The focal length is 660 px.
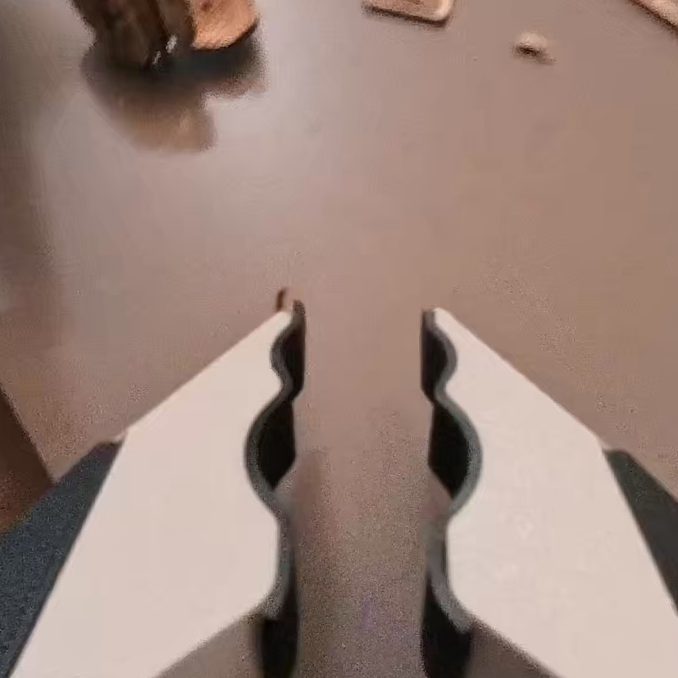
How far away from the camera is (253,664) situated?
0.07 meters

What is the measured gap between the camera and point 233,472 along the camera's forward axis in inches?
3.48

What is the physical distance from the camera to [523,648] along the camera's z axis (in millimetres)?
65

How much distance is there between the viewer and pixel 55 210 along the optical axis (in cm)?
19.4

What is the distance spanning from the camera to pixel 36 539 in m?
0.08

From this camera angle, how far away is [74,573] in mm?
74

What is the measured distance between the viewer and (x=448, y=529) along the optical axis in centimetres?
7.8

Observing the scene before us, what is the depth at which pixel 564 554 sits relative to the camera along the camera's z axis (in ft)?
0.24

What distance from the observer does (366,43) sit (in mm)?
224
